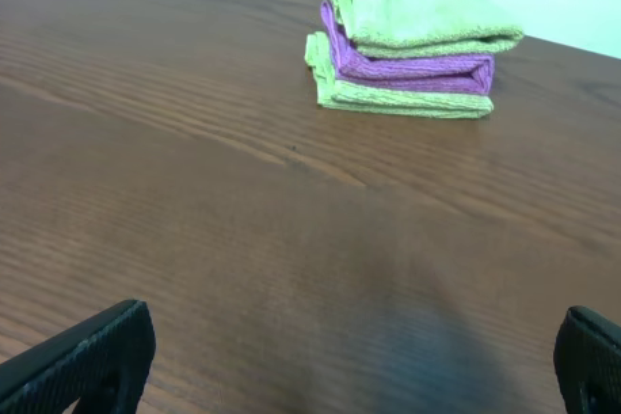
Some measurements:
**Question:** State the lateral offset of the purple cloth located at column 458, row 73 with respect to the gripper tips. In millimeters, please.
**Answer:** Right 92 millimeters

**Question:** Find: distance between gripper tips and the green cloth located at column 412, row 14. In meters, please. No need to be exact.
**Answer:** 0.31 meters

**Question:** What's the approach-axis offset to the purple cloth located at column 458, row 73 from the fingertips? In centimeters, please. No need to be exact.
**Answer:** 30 centimeters

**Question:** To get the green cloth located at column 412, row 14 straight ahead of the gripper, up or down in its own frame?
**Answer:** Up

